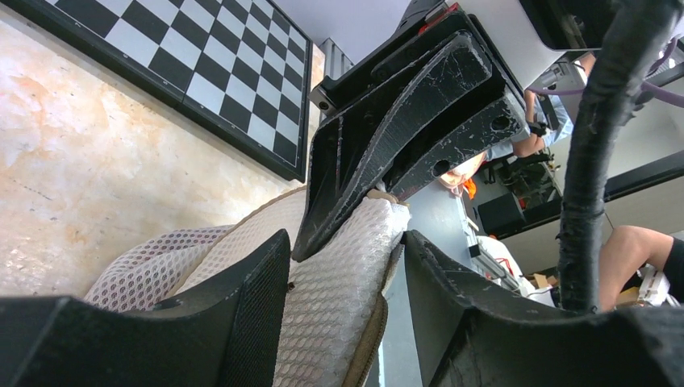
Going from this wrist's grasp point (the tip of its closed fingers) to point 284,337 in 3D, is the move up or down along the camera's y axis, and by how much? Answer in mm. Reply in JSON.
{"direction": "down", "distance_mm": 32}

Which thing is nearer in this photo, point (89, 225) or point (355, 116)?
point (355, 116)

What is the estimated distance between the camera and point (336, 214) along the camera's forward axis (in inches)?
6.17

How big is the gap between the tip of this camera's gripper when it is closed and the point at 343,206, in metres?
0.02

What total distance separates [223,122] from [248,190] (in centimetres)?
7.4

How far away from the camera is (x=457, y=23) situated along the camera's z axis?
5.71 inches

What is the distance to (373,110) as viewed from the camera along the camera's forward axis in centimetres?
17.8

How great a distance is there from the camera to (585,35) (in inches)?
5.34

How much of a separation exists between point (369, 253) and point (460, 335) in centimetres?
5.8

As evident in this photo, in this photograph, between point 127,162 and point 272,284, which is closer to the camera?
point 272,284

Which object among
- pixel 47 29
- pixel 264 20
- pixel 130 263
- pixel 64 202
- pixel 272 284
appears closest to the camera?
pixel 272 284

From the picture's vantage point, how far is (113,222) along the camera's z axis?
0.25 meters

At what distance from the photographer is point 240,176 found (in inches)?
14.50

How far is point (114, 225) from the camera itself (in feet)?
0.82

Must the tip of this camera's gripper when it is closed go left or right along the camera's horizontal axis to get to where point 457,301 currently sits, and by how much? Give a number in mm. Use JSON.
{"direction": "right", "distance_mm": 25}

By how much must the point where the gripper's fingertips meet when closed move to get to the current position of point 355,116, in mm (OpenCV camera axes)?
(4, -60, 34)

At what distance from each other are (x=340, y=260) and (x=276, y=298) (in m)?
0.03

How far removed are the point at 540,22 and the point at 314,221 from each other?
0.435ft

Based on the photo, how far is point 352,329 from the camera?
0.370 ft

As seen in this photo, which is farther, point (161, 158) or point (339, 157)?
point (161, 158)

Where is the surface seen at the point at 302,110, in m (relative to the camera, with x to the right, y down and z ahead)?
(-0.062, -0.115, 0.484)

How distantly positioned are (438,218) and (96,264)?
2.158 ft

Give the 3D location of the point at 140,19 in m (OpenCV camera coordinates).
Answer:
(-0.194, -0.163, 0.323)

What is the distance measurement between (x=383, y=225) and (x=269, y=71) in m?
0.38

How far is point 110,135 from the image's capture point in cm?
27.6

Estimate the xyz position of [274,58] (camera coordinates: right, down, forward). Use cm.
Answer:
(-10.1, -18.7, 48.2)

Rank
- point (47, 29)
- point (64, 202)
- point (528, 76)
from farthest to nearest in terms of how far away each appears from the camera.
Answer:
1. point (47, 29)
2. point (64, 202)
3. point (528, 76)
